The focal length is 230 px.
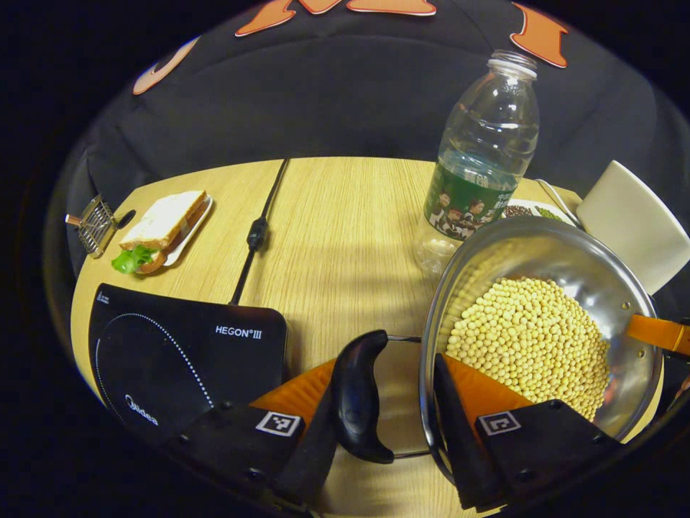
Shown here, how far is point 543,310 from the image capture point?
142mm

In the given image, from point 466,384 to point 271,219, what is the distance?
26.0 centimetres

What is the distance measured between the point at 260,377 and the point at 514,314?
19.9 cm

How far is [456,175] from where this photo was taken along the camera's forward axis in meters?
0.130

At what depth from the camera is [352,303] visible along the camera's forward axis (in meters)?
0.189

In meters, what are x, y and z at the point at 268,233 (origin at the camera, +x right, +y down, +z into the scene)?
(-0.088, -0.032, 0.247)

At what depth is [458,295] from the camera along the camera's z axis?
0.149 metres

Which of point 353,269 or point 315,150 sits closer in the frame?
point 353,269

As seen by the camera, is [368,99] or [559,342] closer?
[559,342]

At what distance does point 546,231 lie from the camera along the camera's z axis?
131 millimetres

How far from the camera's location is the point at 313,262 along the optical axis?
0.720 feet

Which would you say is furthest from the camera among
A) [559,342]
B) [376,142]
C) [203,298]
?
[376,142]

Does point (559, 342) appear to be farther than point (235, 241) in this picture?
No

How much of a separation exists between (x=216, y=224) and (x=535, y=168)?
0.606m

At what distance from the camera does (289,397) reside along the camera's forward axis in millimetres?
89

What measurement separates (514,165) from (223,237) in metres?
0.294

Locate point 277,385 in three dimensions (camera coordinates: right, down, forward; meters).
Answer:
(-0.042, 0.080, 0.107)

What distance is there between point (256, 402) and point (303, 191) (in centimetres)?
27.8

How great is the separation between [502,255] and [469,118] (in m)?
0.122

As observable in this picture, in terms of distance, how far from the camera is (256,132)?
1.127 feet

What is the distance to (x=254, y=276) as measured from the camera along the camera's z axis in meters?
0.211

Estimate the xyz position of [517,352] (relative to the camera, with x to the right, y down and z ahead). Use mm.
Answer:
(134, 87, 128)

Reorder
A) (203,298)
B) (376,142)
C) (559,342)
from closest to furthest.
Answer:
(559,342) → (203,298) → (376,142)
